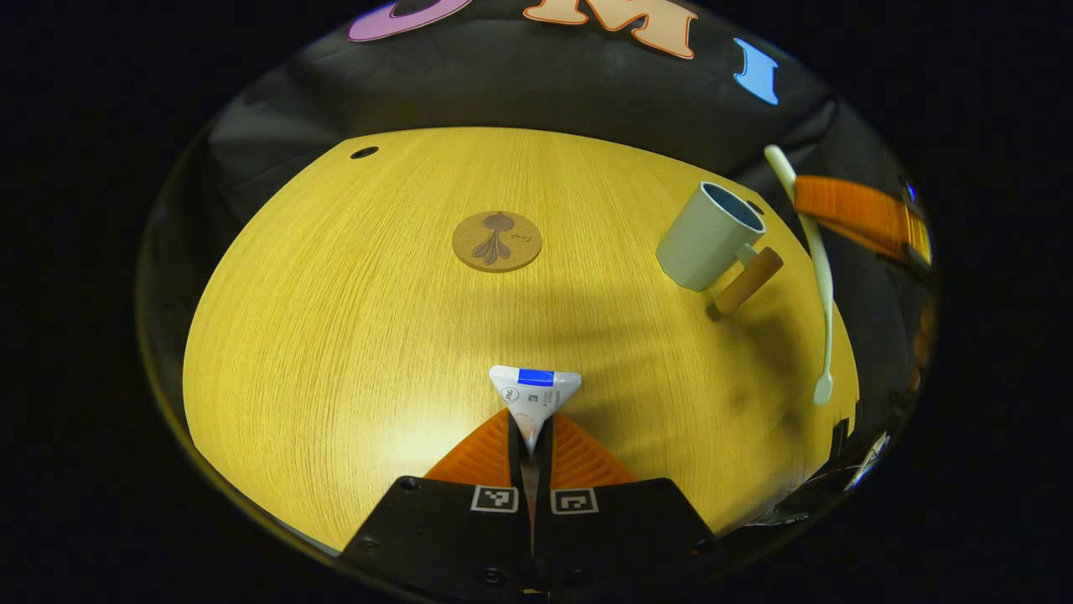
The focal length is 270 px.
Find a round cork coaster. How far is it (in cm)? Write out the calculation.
Pixel: (497, 242)
Opposite edges: (453, 241), (541, 241)
Size in pixels = 541 - 453 = 88 px
Real size: about 7.8 cm
Distance = focal length * real size / size in pixels = 270 * 7.8 / 88 = 23.9 cm
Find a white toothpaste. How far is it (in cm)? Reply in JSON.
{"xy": [534, 391], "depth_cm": 11.9}
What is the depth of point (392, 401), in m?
0.14
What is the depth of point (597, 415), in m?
0.16
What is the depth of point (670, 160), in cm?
43.7
